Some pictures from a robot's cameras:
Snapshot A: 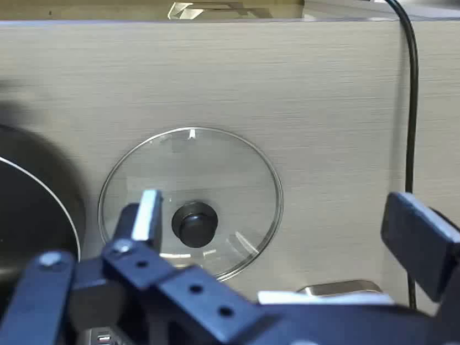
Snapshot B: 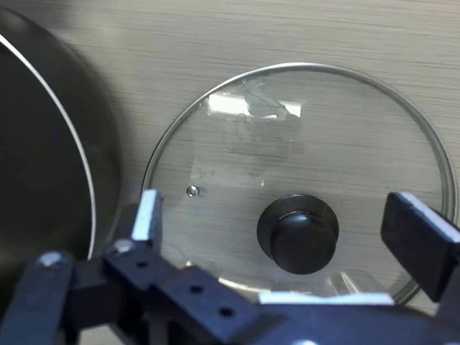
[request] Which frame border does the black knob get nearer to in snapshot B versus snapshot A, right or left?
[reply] Right
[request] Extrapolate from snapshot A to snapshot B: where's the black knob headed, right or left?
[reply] Right
